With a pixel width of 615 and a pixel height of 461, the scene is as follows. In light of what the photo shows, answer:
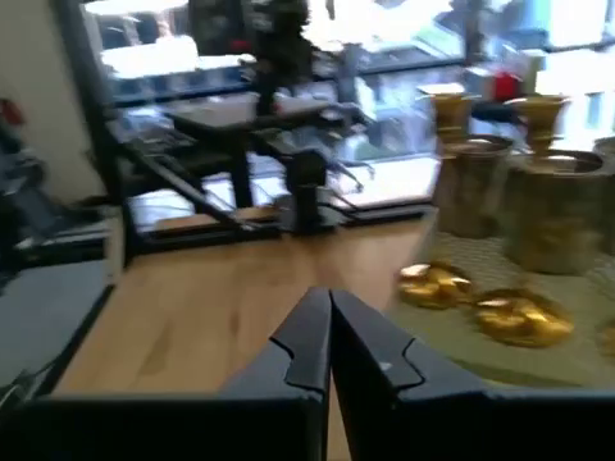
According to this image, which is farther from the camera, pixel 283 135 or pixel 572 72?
pixel 572 72

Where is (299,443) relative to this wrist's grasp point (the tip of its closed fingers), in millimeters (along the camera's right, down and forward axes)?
(-8, -1, -74)

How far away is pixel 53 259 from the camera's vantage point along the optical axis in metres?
0.847

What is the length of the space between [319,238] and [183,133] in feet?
2.726

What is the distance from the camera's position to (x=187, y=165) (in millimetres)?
1241

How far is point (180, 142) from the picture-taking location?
1320mm

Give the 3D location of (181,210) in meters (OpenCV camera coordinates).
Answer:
(-0.318, -0.050, 1.035)

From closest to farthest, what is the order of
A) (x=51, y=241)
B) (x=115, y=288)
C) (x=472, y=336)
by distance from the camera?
(x=472, y=336) → (x=115, y=288) → (x=51, y=241)

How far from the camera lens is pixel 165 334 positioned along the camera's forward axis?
585 mm

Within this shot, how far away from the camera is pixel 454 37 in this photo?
3.457 m

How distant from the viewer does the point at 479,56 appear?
3508mm

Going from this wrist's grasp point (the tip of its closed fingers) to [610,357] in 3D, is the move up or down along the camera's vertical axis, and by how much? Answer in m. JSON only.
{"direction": "down", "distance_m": 0.064}

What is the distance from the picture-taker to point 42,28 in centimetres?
274.6

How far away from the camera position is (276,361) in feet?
0.217

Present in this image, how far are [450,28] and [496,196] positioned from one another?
3.567 m

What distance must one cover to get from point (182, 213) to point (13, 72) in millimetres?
2734

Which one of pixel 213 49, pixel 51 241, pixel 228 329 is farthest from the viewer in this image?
pixel 213 49

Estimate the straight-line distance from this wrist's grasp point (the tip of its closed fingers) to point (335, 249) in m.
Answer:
0.666

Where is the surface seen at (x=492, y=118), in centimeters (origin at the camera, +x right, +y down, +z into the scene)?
(107.5, -65.2, 244.0)

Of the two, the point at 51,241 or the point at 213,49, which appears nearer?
the point at 51,241

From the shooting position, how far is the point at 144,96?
333.9 cm

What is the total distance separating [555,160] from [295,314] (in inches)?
14.18

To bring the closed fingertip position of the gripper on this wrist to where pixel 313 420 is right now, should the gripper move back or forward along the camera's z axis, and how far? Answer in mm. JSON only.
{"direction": "back", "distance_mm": 75}

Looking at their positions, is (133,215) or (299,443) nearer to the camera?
(299,443)

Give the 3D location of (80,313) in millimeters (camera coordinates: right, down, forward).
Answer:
(-369, 134, 657)

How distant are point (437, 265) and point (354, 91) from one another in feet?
10.605

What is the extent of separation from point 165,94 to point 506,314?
3.507m
